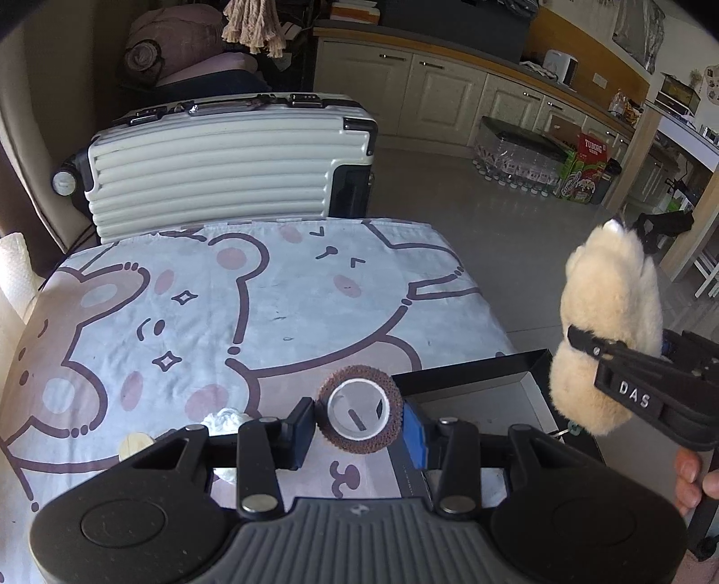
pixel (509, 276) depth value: 32.8 inches
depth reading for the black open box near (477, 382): 13.8 inches
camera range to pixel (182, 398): 12.4 inches
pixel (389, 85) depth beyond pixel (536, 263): 6.5 inches
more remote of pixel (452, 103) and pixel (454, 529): Pixel (452, 103)
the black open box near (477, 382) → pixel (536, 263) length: 29.0 inches
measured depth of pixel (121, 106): 18.8 inches
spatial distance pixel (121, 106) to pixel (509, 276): 41.6 inches
